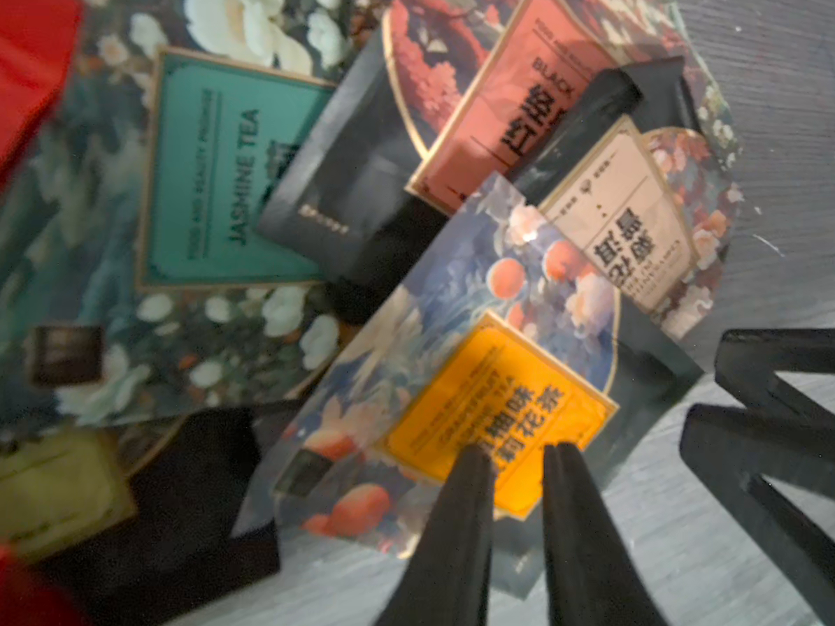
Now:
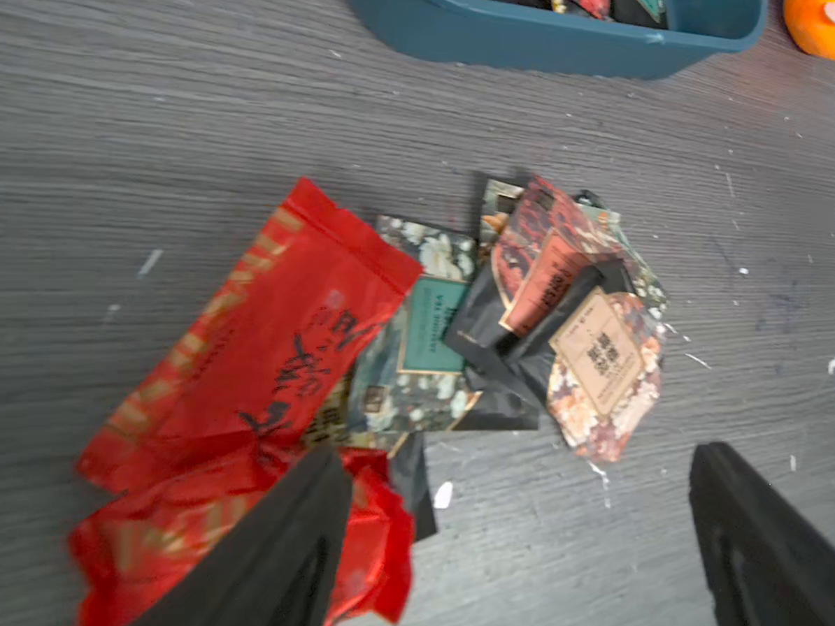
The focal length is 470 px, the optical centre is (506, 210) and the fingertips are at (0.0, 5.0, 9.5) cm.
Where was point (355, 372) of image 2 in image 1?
out of view
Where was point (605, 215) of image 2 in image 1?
out of view
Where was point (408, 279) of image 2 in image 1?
[51, 42]
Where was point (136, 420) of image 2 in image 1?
out of view
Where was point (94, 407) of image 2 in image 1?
out of view
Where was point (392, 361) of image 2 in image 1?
[114, 269]
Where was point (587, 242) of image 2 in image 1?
[612, 20]
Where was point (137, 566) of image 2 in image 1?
out of view
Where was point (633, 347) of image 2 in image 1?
[680, 231]
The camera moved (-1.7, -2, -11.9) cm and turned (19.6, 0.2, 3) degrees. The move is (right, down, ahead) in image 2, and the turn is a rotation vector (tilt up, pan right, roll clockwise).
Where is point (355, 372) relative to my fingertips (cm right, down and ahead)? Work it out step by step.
Same point in image 1: out of view, so can't triangulate
Estimated depth ≈ 18.0 cm
Right of the camera ≈ -5.8 cm
Down from the camera ≈ 5.8 cm
Offset = (right, down, depth) - fingertips = (-5.8, 5.8, 18.0) - (0.0, 5.0, 9.5) = (-5.8, 0.8, 8.5) cm
Between the fingers? no
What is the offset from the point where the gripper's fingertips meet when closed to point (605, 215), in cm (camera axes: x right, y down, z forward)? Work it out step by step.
Same point in image 1: out of view, so can't triangulate
Estimated depth ≈ 25.3 cm
Right of the camera = (x - centre x) · depth / focal length = (605 - 506) · 25.3 / 470 = 5.3 cm
Down from the camera = (y - centre y) · depth / focal length = (215 - 210) · 25.3 / 470 = 0.3 cm
Offset = (right, down, depth) - fingertips = (5.3, 0.3, 25.3) - (0.0, 5.0, 9.5) = (5.3, -4.7, 15.8) cm
Between the fingers? no
